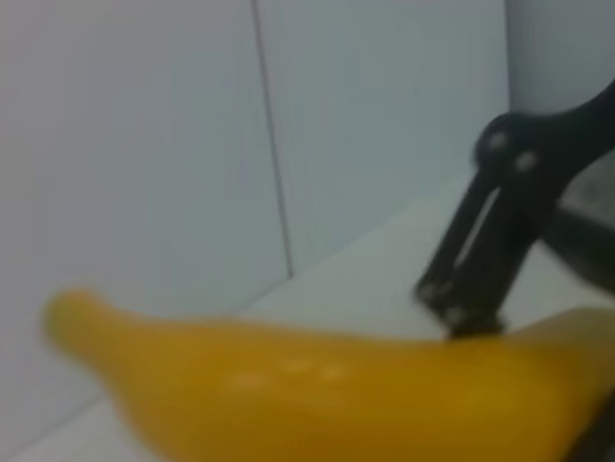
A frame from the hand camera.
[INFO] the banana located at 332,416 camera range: 211mm
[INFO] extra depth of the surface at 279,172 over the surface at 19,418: 156mm
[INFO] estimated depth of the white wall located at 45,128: 507mm
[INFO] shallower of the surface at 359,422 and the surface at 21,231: The surface at 359,422
